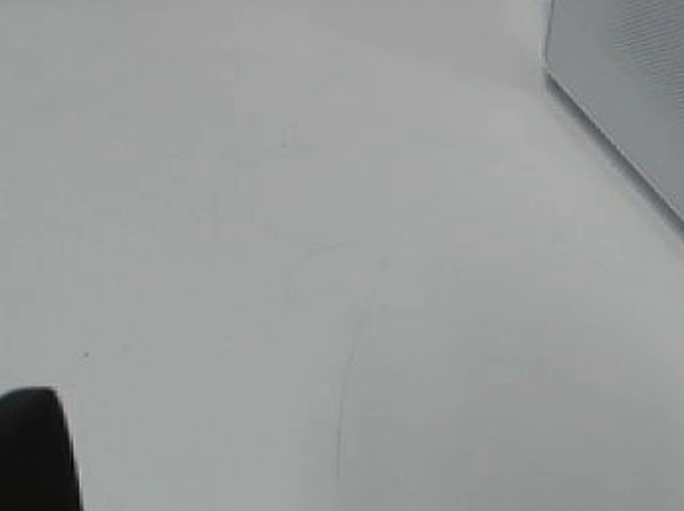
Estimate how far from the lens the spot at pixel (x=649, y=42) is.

The distance from the camera to the spot at pixel (x=649, y=42) is 43.1 cm.

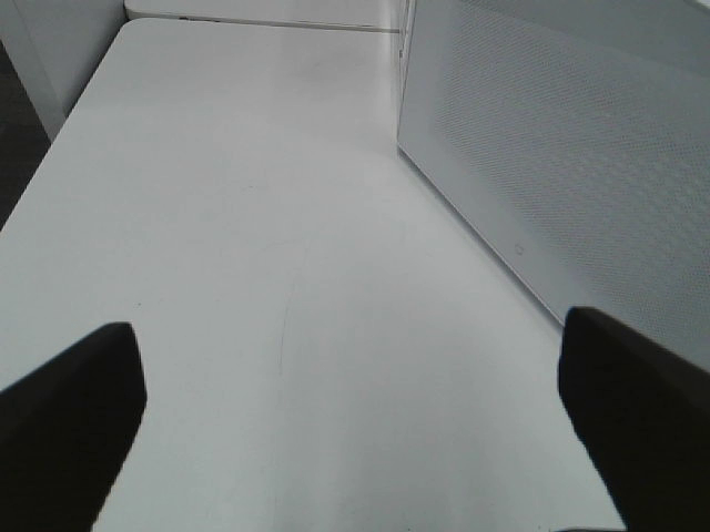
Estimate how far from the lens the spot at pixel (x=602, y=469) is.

The distance from the camera to the spot at pixel (x=602, y=469) is 10.8 cm.

